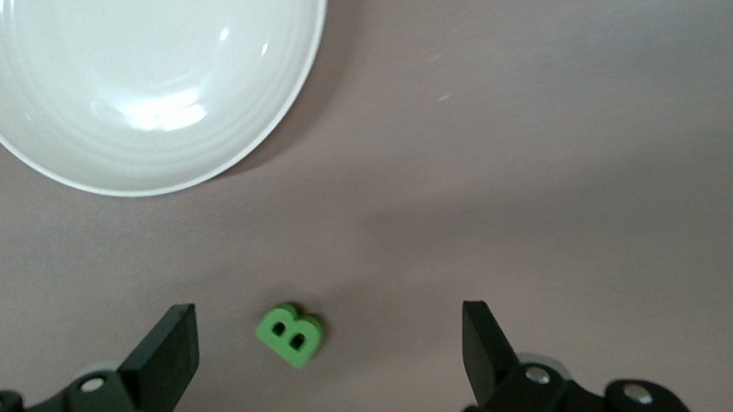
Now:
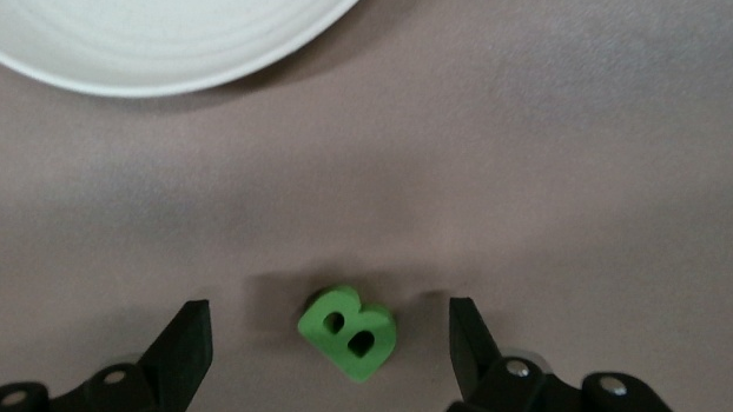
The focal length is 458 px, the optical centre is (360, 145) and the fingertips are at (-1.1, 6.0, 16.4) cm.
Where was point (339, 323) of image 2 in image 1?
[281, 329]
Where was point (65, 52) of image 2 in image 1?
[91, 166]
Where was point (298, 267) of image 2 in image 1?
[255, 294]
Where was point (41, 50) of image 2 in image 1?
[76, 166]
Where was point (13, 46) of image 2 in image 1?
[58, 166]
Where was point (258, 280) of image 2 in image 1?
[228, 304]
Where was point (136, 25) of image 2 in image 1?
[135, 141]
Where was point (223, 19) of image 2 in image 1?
[192, 134]
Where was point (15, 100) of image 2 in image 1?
[62, 199]
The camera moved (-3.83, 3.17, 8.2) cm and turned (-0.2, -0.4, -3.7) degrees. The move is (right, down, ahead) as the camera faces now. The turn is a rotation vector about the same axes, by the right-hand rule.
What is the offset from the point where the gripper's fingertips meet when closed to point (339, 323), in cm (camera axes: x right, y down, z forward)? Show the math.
Match in image 1: (281, 329)
Lens distortion: small
With the camera's turn undone = (281, 329) rotated by (0.2, 0.4, 3.7) degrees = (273, 322)
Disparity in x = 273 − 339 = -66 px
Pixels from centre = 273 − 360 = -87 px
Depth = (focal length × move right − pixels from centre × move ahead) ÷ disparity = (458 × (-3.83) − (-87) × 8.2) ÷ (-66) = (-1754.14 − (-713.4)) ÷ (-66) = -1040.74 ÷ (-66) = 15.8 cm
Right of the camera = (x − centre x) × depth ÷ focal length = (339 − 360) × 15.8 ÷ 458 = -0.7 cm
Down from the camera = (y − centre y) × depth ÷ focal length = (323 − 145) × 15.8 ÷ 458 = 6.1 cm
Offset = (right, down, depth) − fingertips = (-0.7, 6.1, 15.8) − (-1.1, 6.0, 16.4) = (0.4, 0.1, -0.6) cm
Between the fingers? yes
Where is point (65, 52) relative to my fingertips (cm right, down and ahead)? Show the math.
Match in image 1: (91, 166)
Lens distortion: small
With the camera's turn undone = (91, 166) rotated by (0.2, 0.4, 3.7) degrees = (95, 147)
Disparity in y = 147 − 52 = 95 px
Pixels from centre = 147 − 145 = 2 px
Depth = (focal length × move down − pixels from centre × move ahead) ÷ disparity = (458 × 3.17 − 2 × 8.2) ÷ 95 = (1451.86 − 16.4) ÷ 95 = 1435.46 ÷ 95 = 15.1 cm
Right of the camera = (x − centre x) × depth ÷ focal length = (65 − 360) × 15.1 ÷ 458 = -9.7 cm
Down from the camera = (y − centre y) × depth ÷ focal length = (52 − 145) × 15.1 ÷ 458 = -3.1 cm
Offset = (right, down, depth) − fingertips = (-9.7, -3.1, 15.1) − (-1.1, 6.0, 16.4) = (-8.6, -9.1, -1.3) cm
Between the fingers? no
